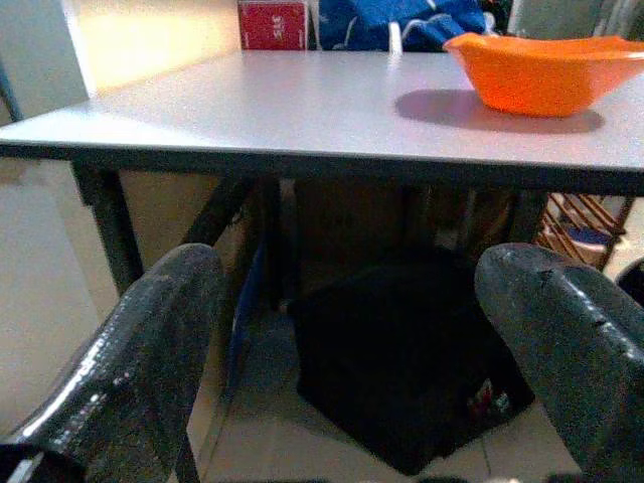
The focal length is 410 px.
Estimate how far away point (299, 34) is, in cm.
91.6
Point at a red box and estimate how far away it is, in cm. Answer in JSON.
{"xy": [272, 25], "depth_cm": 91.2}
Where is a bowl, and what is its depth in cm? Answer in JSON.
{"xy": [555, 90], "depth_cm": 33.9}
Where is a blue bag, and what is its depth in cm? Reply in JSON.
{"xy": [352, 24], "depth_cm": 87.5}
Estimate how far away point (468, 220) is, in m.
1.112
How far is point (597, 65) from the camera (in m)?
0.314
